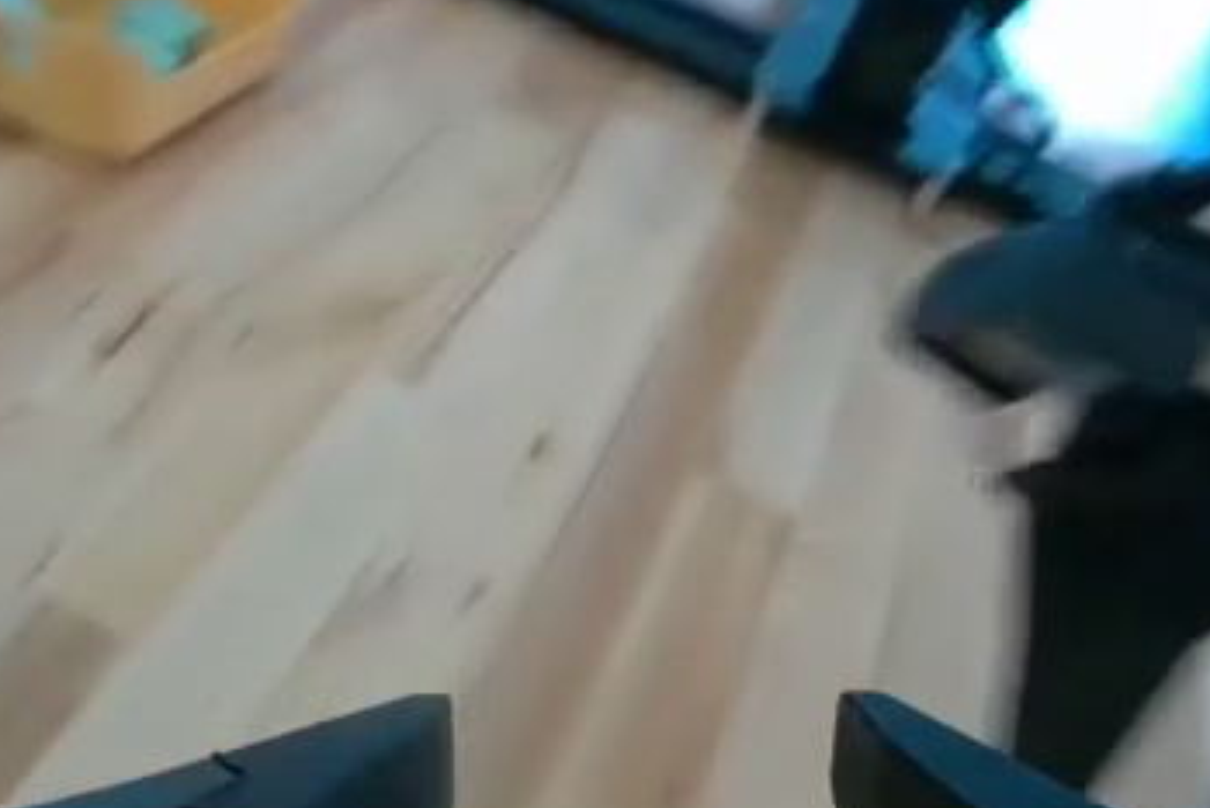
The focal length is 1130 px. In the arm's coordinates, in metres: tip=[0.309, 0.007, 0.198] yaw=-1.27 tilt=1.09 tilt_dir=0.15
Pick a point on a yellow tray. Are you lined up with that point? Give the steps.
Yellow tray: at (50, 71)
Going straight down, the gripper lands: below the image
Error right in the image ~ -0.166 m
Error up in the image ~ 0.371 m
Image right, in the arm's axes = (cos(yaw), sin(yaw)) = (cos(-1.27), sin(-1.27)) = (0.296, -0.955)
Image up, in the arm's axes = (-sin(yaw), cos(yaw)) = (0.955, 0.296)
Move = error right * image right + error up * image up = -0.166 * (0.296, -0.955) + 0.371 * (0.955, 0.296) = (0.305, 0.268) m
New position = tip + move = (0.309, 0.007) + (0.305, 0.268) = (0.614, 0.275) m
Distance to move = sqrt(0.305**2 + 0.268**2) = 0.406 m
Lined up (within 0.02 m)? 0.406 >= 0.02, so no
